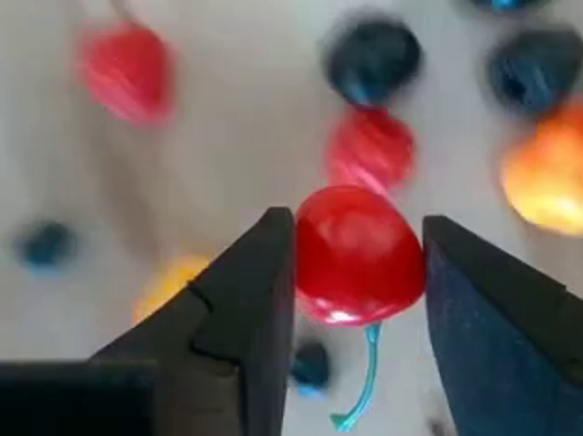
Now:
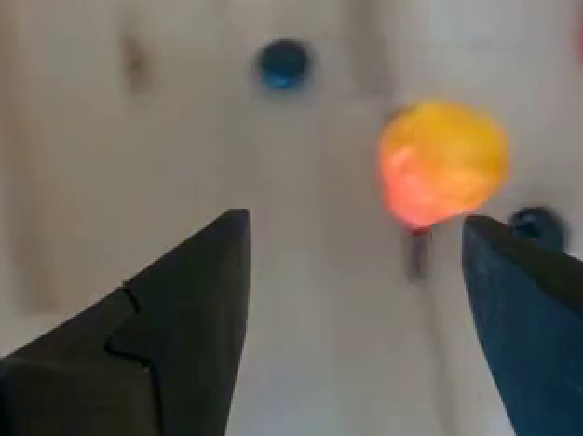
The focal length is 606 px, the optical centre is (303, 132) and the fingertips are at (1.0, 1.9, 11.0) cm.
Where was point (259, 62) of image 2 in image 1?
[25, 244]
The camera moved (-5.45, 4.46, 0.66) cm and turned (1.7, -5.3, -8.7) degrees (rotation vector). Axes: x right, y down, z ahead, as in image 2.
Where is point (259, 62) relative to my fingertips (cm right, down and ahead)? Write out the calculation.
Same point in image 1: (25, 244)
Lens distortion: small
With the camera's turn undone = (25, 244) rotated by (-1.7, 5.3, 8.7) degrees = (75, 220)
Shift in x = 75 − 259 = -184 px
Pixels from centre = 75 − 303 = -228 px
Depth = (focal length × move right − pixels from centre × move ahead) / shift = (606 × (-5.45) − (-228) × 0.66) / (-184) = (-3302.7 − (-150.48)) / (-184) = -3152.22 / (-184) = 17.1 cm
Right of the camera = (x − centre x) × depth / focal length = (259 − 303) × 17.1 / 606 = -1.2 cm
Down from the camera = (y − centre y) × depth / focal length = (62 − 132) × 17.1 / 606 = -2.0 cm
Offset = (right, down, depth) − fingertips = (-1.2, -2.0, 17.1) − (1.0, 1.9, 11.0) = (-2.2, -3.9, 6.1) cm
Between the fingers? no
